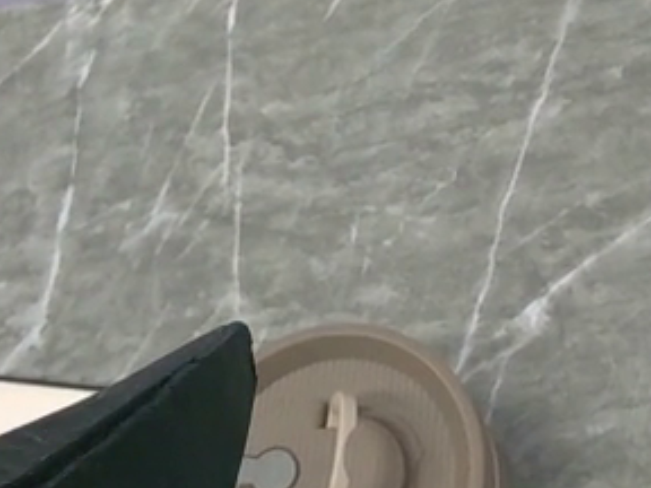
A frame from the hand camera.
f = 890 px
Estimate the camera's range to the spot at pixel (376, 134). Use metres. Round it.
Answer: 0.48
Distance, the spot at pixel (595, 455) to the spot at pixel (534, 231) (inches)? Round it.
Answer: 4
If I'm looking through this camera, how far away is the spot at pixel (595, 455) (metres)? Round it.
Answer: 0.35
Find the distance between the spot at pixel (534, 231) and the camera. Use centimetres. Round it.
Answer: 41
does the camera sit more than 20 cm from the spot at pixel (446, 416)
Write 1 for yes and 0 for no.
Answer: 1
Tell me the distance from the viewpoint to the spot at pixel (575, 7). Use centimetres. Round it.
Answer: 48
